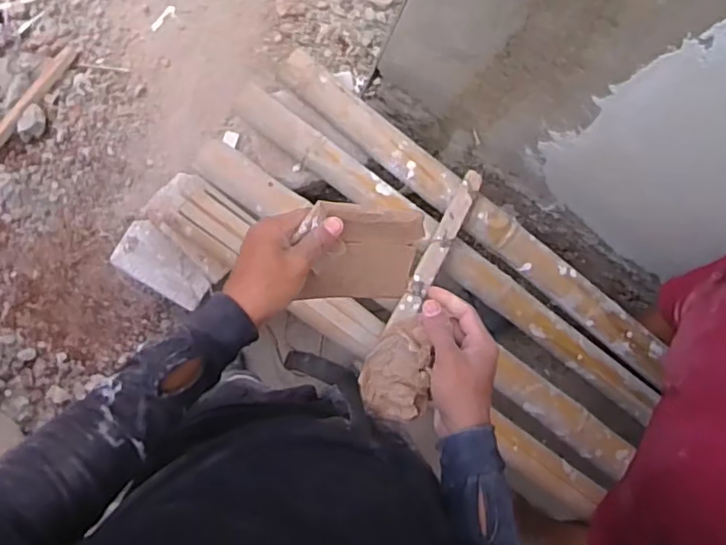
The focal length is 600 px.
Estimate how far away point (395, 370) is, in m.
0.556
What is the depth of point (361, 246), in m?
0.560
